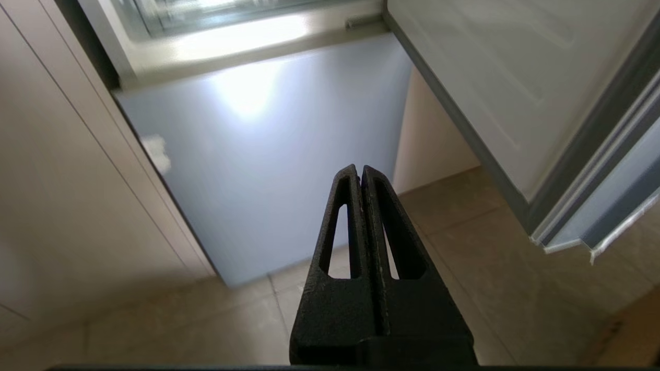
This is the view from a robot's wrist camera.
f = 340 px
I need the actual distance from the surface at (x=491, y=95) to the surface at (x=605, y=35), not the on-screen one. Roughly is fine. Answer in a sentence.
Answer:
In the real scene, the surface at (x=491, y=95) and the surface at (x=605, y=35) are separated by 144 millimetres, point to point.
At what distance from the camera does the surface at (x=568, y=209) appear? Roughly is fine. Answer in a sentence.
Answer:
From the viewpoint of this photo, the surface at (x=568, y=209) is 327 millimetres away.
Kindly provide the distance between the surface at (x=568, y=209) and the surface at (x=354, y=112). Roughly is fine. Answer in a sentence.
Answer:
The vector from the surface at (x=568, y=209) to the surface at (x=354, y=112) has a length of 559 millimetres.
